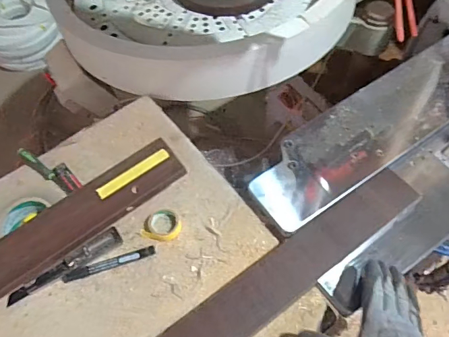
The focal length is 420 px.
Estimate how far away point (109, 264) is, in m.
0.607
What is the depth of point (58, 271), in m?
0.617
